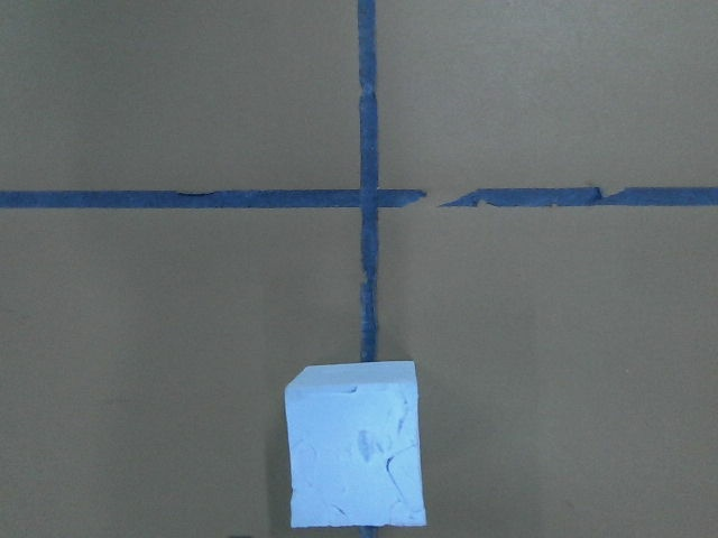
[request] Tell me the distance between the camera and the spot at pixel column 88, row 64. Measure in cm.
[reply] 29.3 cm
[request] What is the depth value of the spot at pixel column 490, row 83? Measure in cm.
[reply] 28.4 cm
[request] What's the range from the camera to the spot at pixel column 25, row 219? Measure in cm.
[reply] 29.3 cm
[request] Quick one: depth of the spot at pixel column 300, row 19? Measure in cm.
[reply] 28.9 cm
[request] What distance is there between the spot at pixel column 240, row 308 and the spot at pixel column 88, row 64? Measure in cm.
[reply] 16.4 cm
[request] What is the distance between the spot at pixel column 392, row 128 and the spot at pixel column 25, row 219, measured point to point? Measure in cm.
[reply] 21.3 cm
